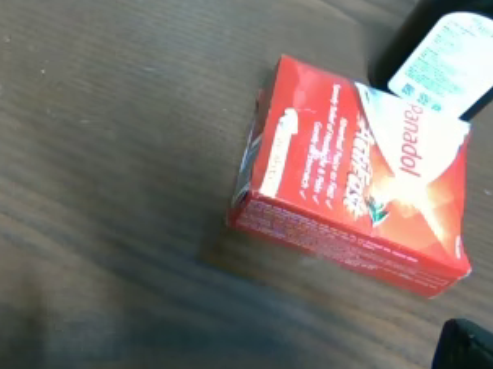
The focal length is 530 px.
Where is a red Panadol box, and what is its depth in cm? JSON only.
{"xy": [350, 184], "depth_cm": 19.5}
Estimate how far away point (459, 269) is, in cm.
18.8
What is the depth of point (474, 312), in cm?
21.3
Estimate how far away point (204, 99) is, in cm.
24.3
